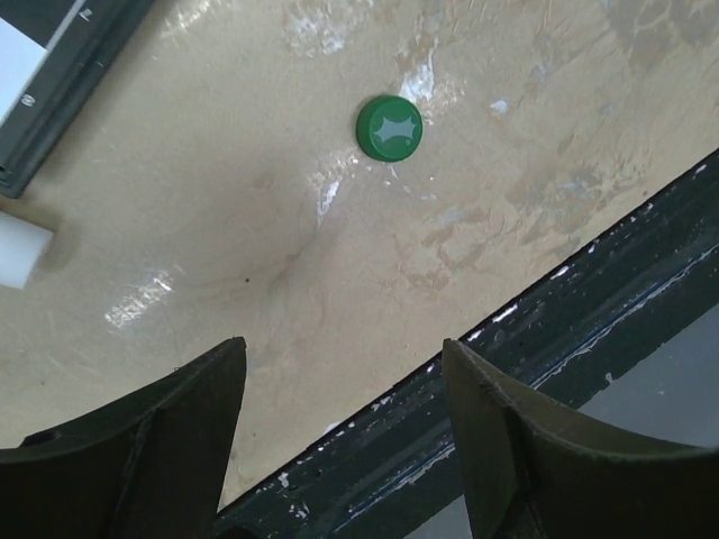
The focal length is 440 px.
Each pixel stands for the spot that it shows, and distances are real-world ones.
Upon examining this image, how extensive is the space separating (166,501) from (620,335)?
306 mm

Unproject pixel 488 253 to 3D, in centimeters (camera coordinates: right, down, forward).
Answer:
(7.0, -1.2, 25.3)

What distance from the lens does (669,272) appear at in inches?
11.79

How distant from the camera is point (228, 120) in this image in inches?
7.37

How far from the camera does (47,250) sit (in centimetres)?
18.3

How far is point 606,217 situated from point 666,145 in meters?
0.056

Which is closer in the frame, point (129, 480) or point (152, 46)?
point (129, 480)

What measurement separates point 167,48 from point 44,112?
5.1 cm

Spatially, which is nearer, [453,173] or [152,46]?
[152,46]

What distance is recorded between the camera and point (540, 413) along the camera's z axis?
83mm

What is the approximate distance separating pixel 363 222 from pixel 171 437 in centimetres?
15.1

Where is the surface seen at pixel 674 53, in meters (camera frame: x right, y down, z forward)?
(0.174, -0.124, 0.245)

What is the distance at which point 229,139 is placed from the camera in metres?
0.190

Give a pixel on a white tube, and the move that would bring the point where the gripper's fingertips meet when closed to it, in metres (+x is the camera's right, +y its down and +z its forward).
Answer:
[17, 249], offset (-0.119, -0.033, 0.009)

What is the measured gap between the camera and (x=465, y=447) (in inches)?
4.44

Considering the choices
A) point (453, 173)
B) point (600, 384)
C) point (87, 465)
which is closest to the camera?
point (87, 465)

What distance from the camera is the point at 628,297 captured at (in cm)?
29.7

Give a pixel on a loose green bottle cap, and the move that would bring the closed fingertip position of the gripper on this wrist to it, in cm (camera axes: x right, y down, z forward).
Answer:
(389, 128), offset (1.8, -9.0, 4.9)

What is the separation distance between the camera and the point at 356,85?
198 millimetres
